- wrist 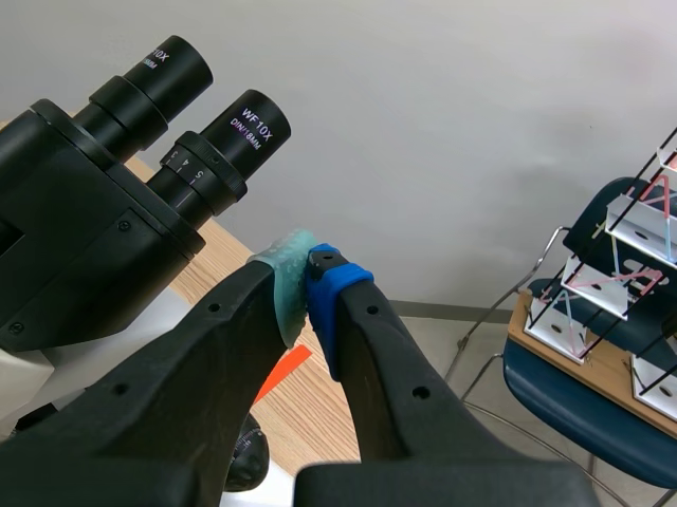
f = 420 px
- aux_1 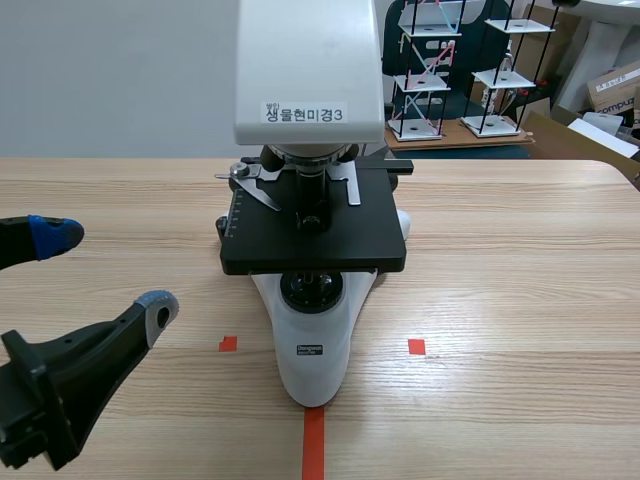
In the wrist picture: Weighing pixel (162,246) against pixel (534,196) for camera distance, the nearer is pixel (162,246).
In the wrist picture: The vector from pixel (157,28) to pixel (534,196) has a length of 104 centimetres.
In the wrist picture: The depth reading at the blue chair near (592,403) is 95 centimetres.
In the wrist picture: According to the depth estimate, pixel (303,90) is 97 centimetres from the camera.
